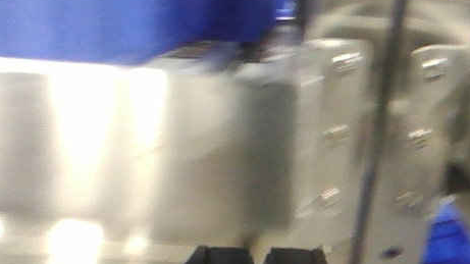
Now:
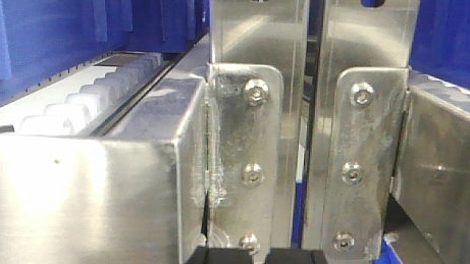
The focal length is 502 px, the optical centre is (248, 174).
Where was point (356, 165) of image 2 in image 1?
[423, 132]
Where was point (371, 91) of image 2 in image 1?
[442, 66]
